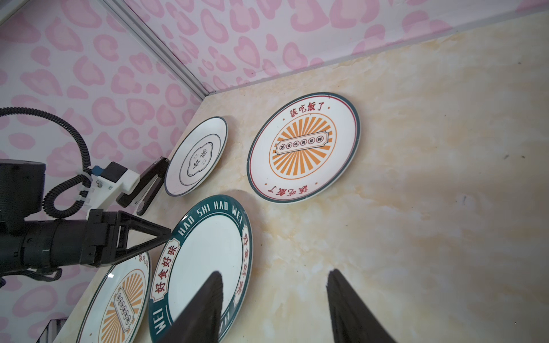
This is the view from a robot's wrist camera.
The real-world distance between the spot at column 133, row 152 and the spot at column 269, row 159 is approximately 500 millimeters.
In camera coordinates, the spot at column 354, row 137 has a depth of 236 millimeters.
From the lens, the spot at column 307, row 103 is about 319 millimeters away.
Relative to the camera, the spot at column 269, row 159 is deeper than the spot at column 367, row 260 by 134 millimeters.
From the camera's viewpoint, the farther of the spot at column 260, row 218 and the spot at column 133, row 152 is the spot at column 133, row 152.
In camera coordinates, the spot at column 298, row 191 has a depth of 247 millimeters.
